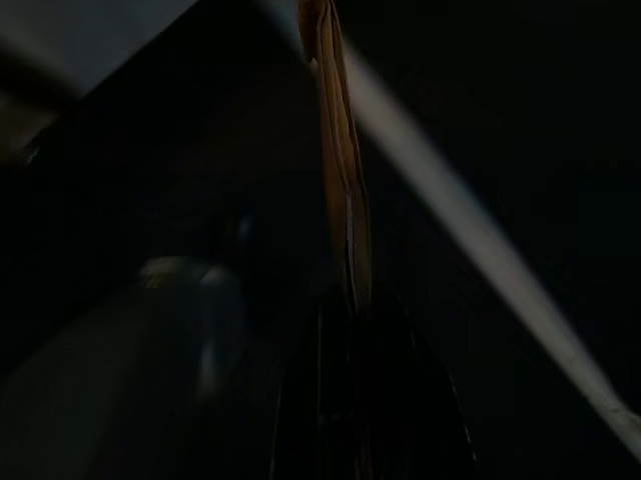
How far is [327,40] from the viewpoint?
0.316ft

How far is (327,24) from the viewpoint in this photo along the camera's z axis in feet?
0.33
